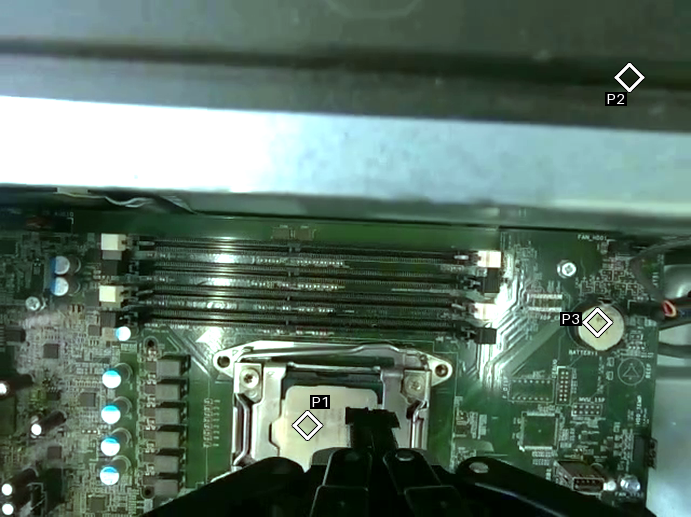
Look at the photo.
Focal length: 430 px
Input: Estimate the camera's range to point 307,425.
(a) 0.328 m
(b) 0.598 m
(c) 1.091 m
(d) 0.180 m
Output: (d)
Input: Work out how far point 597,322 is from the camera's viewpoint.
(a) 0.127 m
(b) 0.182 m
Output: (b)
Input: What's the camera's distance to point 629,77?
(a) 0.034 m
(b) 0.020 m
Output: (a)
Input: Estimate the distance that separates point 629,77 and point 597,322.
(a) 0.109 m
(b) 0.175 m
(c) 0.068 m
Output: (b)
